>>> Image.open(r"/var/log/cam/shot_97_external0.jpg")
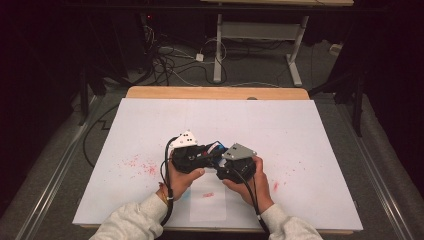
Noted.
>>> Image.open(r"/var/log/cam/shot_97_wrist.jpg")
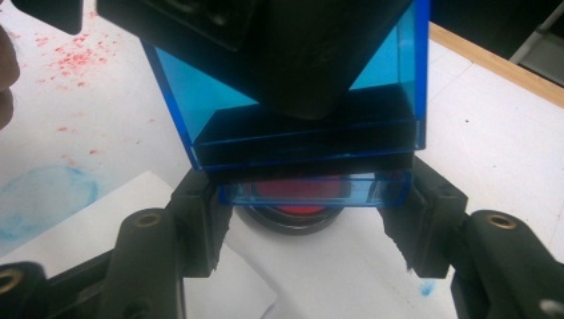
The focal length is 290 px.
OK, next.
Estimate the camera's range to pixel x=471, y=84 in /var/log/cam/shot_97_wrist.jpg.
28.9 cm

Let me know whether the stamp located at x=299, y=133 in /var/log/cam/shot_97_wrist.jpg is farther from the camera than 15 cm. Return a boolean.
False

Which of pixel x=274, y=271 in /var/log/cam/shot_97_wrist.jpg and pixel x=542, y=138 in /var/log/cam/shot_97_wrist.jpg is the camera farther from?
Pixel x=542, y=138 in /var/log/cam/shot_97_wrist.jpg

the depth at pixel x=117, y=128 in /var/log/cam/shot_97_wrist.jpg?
19.1 cm

